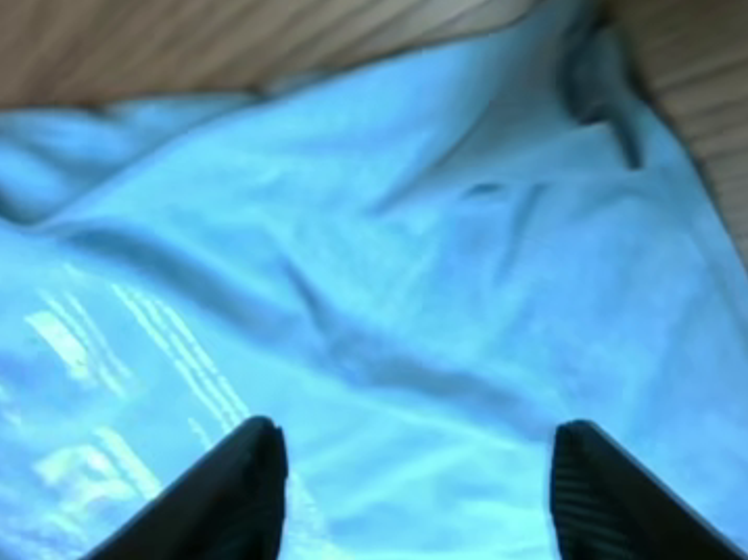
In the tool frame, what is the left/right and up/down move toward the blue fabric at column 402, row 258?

0.7 centimeters to the left; 6.0 centimeters down.

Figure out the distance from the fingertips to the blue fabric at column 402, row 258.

About 17.6 centimeters.

